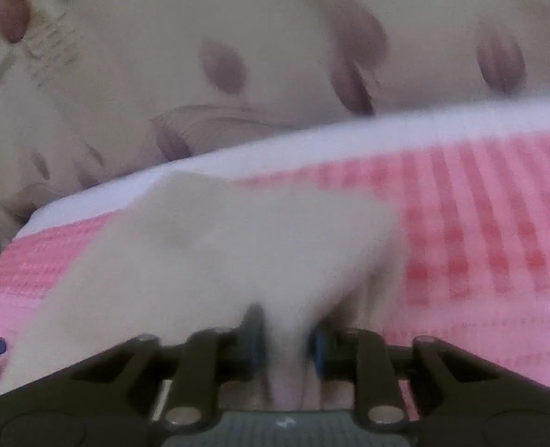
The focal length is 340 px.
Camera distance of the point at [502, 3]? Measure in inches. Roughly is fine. 9 in.
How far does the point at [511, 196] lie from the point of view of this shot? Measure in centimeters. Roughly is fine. 20 cm.
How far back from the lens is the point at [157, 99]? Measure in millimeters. 431 mm.
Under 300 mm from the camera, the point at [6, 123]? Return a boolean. False
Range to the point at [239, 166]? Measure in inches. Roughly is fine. 15 in.
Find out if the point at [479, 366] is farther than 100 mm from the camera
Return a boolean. False
